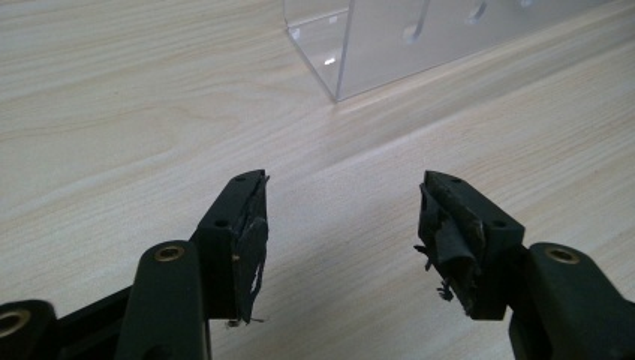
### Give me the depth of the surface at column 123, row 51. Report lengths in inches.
It's about 7.3 in away.

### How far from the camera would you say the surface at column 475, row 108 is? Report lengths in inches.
That's 7.1 in.

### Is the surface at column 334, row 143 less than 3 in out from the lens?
No.

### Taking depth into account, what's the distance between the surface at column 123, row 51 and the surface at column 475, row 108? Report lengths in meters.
Around 0.202 m, point to point.

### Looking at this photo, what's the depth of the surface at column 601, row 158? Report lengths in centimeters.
Looks like 16.8 cm.

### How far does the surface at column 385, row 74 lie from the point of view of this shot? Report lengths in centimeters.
Maybe 17.4 cm.

